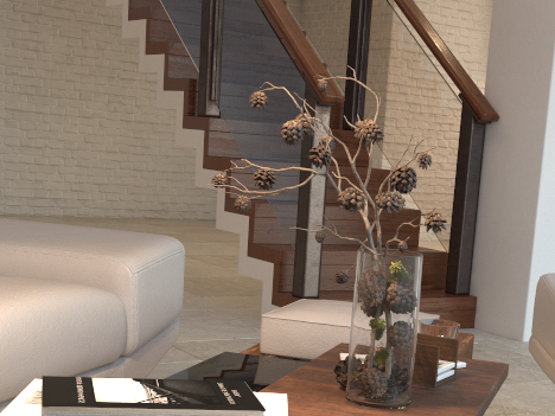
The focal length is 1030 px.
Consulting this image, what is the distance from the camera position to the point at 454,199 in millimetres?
5078

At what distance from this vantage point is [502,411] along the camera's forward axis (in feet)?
11.1

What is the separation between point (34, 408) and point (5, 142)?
821cm

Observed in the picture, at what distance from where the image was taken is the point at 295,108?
4.73m

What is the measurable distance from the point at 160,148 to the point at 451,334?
8.14m

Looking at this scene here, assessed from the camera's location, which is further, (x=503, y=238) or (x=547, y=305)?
(x=503, y=238)

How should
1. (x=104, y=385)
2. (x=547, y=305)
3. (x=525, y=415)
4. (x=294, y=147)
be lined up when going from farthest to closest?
1. (x=294, y=147)
2. (x=525, y=415)
3. (x=547, y=305)
4. (x=104, y=385)

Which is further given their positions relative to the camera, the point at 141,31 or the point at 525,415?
the point at 141,31

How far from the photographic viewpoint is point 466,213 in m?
5.03

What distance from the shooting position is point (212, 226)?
9.74 metres

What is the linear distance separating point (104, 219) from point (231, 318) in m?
4.95

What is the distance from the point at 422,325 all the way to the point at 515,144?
2850mm

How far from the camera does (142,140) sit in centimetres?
1004

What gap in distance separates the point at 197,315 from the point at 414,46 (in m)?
1.80

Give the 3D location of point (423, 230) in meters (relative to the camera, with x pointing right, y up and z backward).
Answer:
(1.40, -0.21, -9.88)

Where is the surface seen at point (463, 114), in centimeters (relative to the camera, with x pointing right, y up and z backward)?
(90, 45, -505)

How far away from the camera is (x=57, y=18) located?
956cm

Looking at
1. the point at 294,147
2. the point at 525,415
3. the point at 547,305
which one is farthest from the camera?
the point at 294,147

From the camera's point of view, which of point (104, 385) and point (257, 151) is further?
point (257, 151)

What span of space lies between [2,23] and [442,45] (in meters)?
5.15

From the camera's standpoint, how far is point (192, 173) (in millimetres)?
10323

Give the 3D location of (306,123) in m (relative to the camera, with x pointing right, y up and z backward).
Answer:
(0.06, 0.15, -1.99)

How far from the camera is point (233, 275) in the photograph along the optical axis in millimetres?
6430
